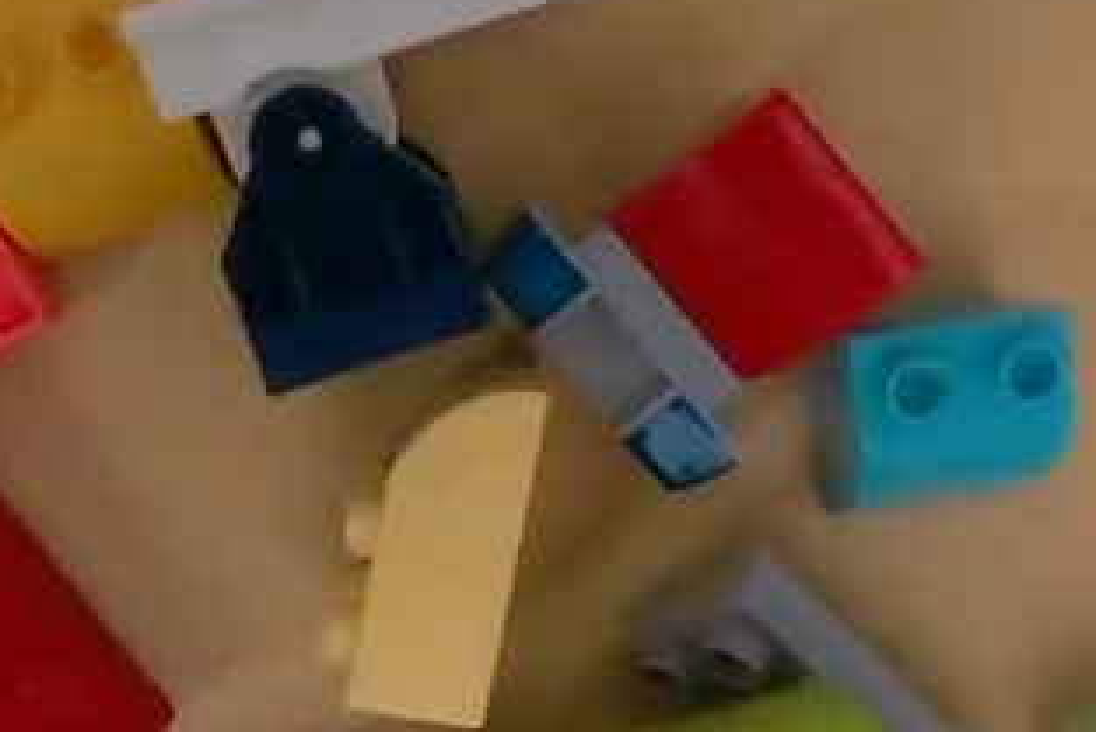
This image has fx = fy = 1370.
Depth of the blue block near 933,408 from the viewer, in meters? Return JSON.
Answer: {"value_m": 0.194}
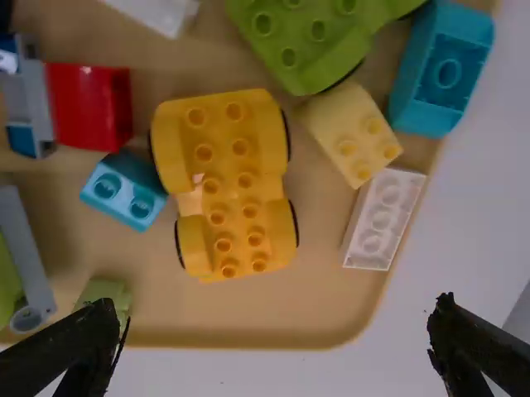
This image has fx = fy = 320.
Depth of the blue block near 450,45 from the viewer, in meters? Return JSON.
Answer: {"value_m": 0.147}
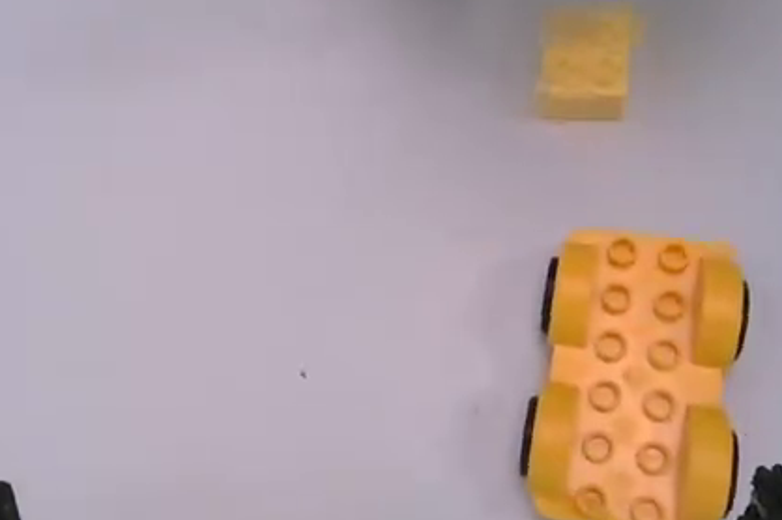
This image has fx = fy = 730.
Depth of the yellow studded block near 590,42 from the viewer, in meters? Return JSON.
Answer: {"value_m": 0.272}
